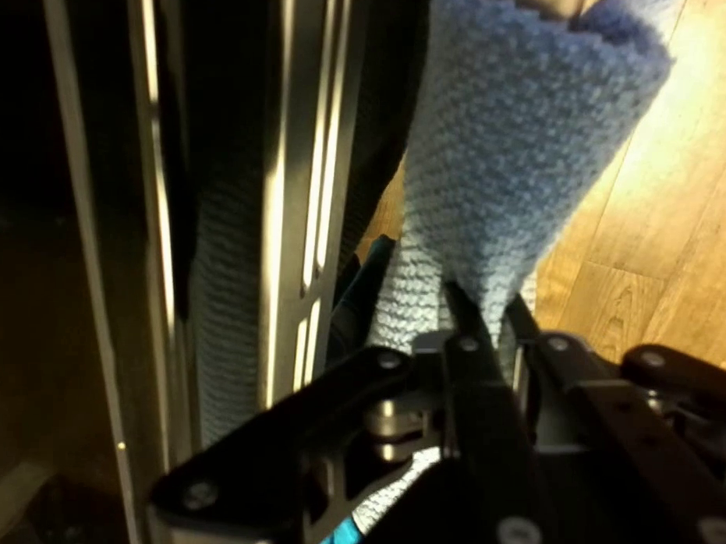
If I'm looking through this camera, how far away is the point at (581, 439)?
About 10.2cm
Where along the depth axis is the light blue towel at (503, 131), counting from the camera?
About 13.8cm
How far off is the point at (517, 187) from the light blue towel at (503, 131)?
About 1.5cm
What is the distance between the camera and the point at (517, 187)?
About 14.2cm
